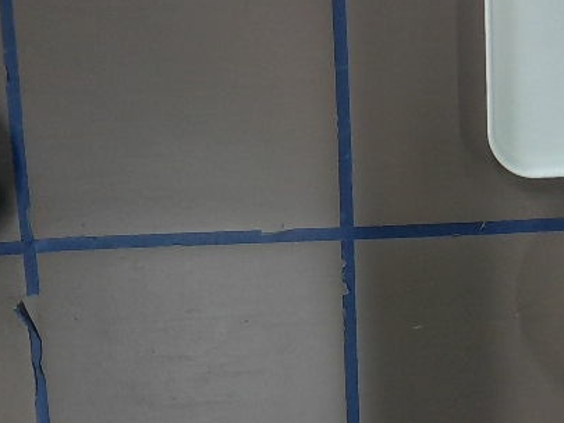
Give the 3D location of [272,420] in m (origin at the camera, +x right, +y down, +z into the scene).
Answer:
(-0.007, 0.163, 0.500)

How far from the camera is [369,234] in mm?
480

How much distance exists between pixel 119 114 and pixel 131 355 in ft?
0.602

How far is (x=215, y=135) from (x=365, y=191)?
11.9 cm

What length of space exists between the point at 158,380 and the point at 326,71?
0.880ft

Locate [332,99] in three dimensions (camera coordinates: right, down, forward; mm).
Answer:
(37, -82, 472)

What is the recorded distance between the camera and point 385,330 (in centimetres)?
48.6

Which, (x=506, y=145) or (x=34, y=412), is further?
(x=34, y=412)

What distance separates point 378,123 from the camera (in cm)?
47.1

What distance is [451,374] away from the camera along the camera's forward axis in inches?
19.10

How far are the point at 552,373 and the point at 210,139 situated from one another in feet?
1.028

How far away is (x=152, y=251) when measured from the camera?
19.45 inches

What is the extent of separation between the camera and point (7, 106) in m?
0.492

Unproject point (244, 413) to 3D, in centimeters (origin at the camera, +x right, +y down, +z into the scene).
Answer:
(-2.9, 15.7, 50.1)

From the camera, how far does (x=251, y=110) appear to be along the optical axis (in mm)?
478

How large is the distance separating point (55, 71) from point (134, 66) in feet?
0.193

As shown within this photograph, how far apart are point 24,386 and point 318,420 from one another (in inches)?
9.05

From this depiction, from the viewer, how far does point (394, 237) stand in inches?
18.83

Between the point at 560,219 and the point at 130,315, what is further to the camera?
the point at 130,315

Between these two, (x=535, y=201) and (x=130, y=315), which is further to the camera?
(x=130, y=315)

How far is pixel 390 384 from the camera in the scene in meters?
0.490
